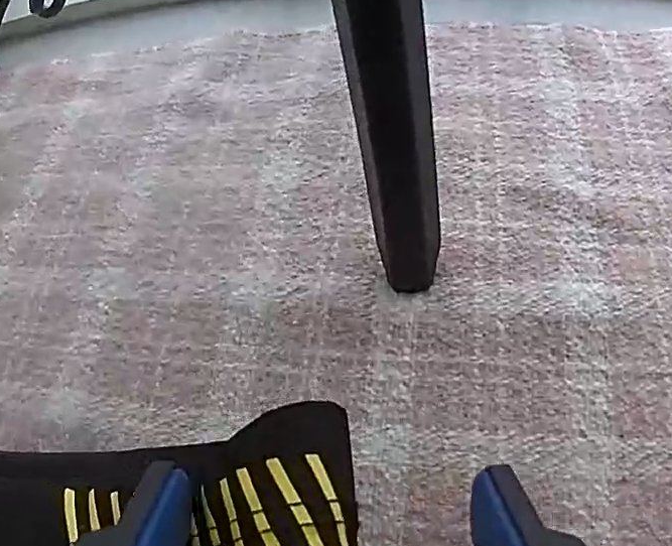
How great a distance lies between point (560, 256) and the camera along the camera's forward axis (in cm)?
15.5

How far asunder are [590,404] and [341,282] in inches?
2.77

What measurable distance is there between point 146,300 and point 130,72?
113 mm

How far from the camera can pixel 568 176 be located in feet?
0.55

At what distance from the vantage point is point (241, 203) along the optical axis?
0.600ft

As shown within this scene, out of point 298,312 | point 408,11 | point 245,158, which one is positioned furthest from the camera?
point 245,158

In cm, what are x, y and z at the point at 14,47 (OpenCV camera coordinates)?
(-16.1, -11.6, 26.8)

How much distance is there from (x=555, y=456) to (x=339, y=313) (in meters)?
0.06

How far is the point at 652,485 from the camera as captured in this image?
120 mm

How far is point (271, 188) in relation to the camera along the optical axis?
0.603 ft

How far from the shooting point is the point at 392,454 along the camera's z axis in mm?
135

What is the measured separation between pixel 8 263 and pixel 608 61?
21.6cm

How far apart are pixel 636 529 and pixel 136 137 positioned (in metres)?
0.20

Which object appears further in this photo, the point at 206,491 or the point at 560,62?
the point at 560,62

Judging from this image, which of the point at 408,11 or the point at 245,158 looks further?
the point at 245,158

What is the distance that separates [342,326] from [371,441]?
3.1cm

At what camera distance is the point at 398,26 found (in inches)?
4.59

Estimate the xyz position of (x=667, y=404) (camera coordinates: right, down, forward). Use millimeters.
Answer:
(78, 30, 129)

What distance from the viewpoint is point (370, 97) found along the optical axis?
0.13 metres

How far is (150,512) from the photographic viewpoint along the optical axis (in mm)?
97

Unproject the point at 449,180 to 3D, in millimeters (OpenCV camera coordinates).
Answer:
(32, -26, 174)

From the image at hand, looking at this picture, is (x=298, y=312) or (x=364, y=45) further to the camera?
(x=298, y=312)

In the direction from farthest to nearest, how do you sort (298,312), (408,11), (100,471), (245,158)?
1. (245,158)
2. (298,312)
3. (100,471)
4. (408,11)
